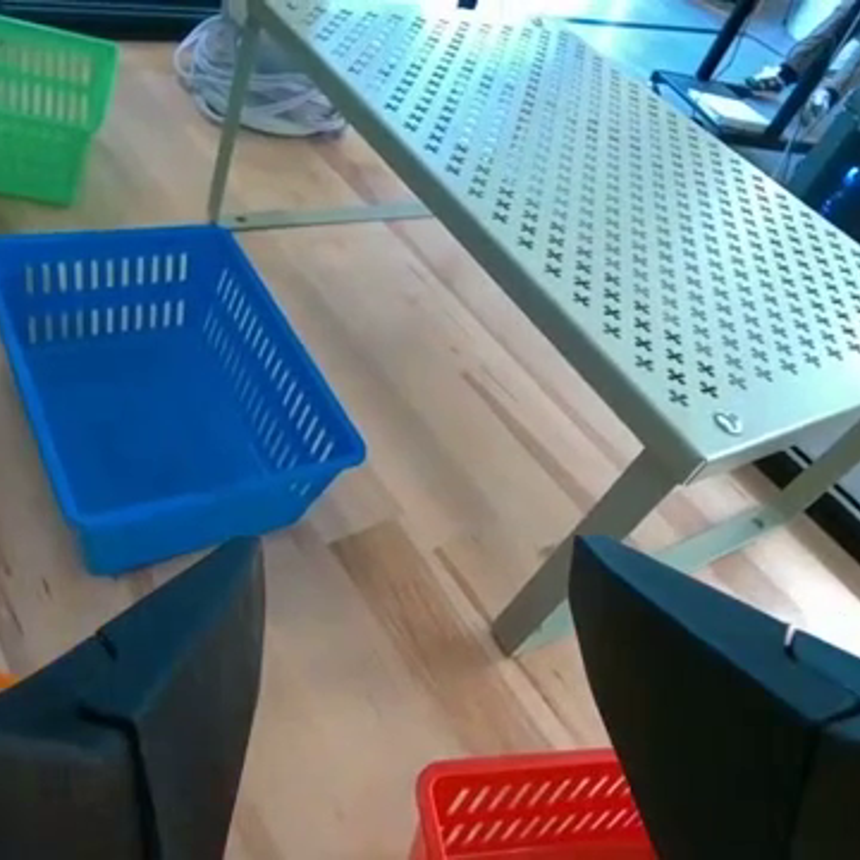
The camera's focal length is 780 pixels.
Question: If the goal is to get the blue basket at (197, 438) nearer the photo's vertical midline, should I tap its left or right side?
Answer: left

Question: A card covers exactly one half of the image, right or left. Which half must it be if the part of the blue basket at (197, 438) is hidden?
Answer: left

